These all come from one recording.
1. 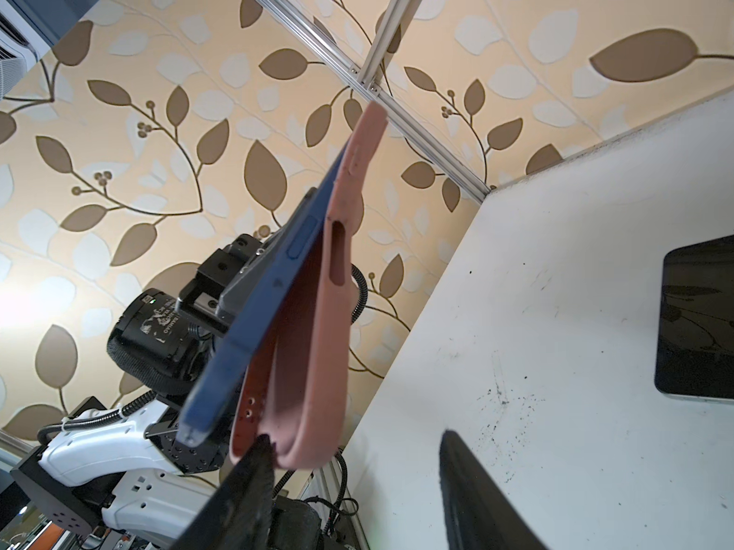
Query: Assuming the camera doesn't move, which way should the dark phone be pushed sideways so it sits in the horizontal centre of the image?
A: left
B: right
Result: A
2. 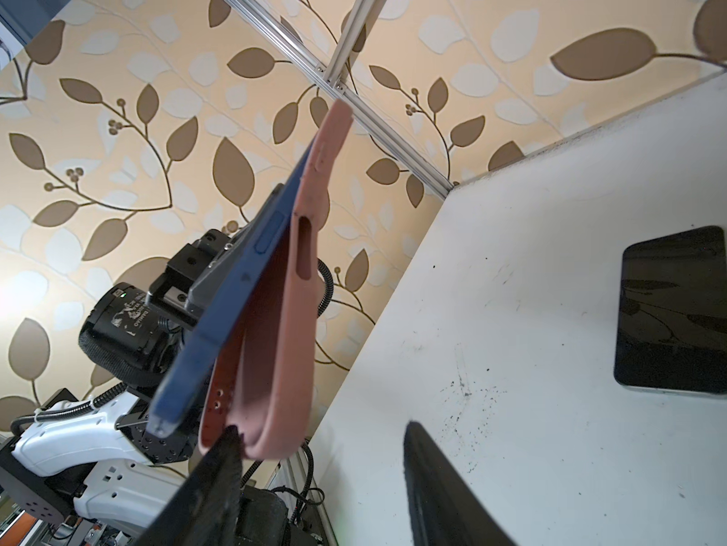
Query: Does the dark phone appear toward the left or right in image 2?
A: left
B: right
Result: B
